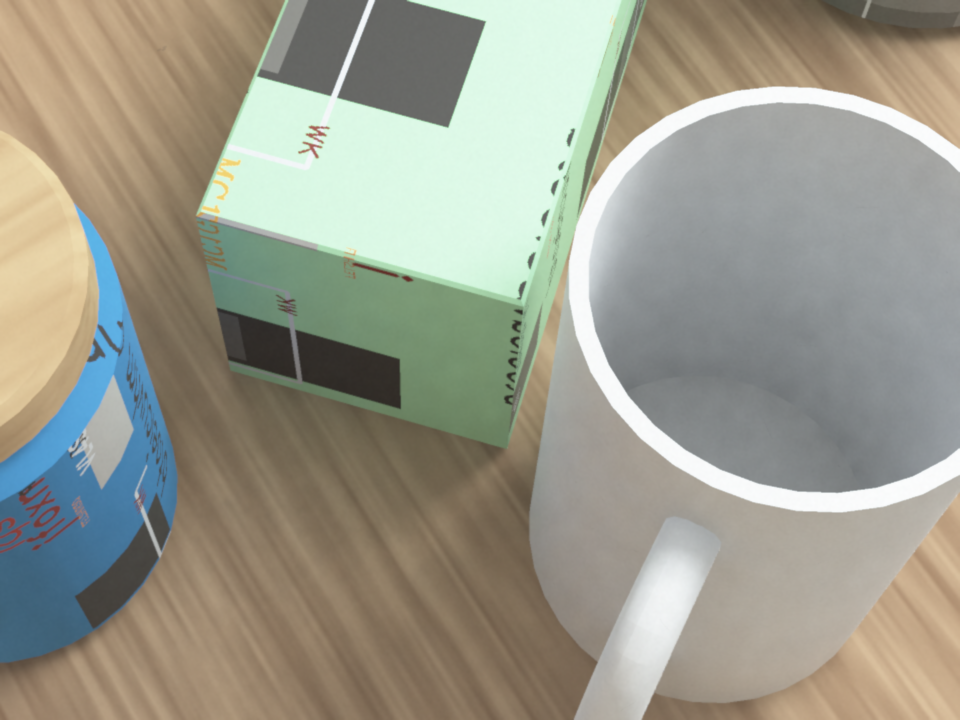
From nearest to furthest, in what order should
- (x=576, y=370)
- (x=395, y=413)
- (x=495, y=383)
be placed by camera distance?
1. (x=576, y=370)
2. (x=495, y=383)
3. (x=395, y=413)

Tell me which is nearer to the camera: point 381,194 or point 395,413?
point 381,194

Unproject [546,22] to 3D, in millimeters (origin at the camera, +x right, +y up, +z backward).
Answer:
(13, 67, -362)

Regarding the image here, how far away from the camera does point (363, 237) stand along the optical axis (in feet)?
1.118

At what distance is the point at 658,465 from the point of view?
281mm

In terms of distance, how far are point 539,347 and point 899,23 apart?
0.402ft

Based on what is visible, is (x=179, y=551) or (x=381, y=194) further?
(x=179, y=551)

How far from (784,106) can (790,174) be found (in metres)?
0.022

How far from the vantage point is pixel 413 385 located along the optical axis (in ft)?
1.258

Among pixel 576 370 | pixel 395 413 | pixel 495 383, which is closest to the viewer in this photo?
pixel 576 370

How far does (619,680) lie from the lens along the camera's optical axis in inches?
11.25

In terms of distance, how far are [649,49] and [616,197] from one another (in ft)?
0.504

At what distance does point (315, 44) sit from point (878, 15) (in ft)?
0.508

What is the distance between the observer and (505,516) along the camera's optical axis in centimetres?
39.4

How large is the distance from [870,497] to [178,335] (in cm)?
18.6

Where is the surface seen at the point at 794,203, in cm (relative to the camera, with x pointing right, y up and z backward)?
(5.7, 2.9, -33.4)

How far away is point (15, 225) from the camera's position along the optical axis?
301 mm

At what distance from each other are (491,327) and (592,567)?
4.9cm

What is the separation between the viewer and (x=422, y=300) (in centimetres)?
34.6

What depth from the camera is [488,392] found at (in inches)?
14.79

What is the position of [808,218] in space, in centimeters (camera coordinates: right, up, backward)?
(6.1, 2.6, -33.8)

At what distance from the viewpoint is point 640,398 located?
40.2 centimetres
